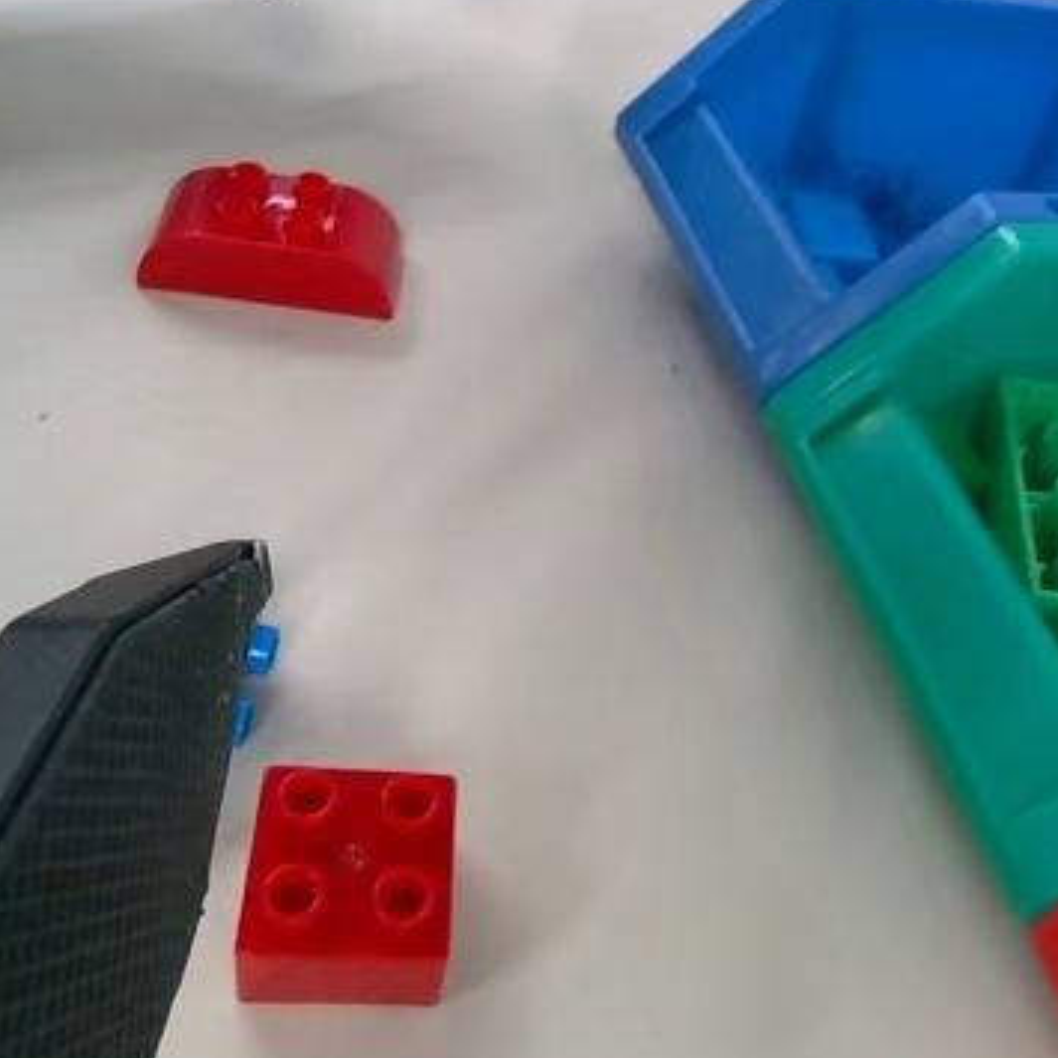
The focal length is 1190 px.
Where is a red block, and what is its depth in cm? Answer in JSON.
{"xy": [350, 868], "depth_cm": 18.1}
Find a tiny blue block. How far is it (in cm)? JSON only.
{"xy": [859, 123], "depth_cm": 34.1}
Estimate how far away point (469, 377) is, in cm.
29.0
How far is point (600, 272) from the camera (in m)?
0.33
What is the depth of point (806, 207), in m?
0.31
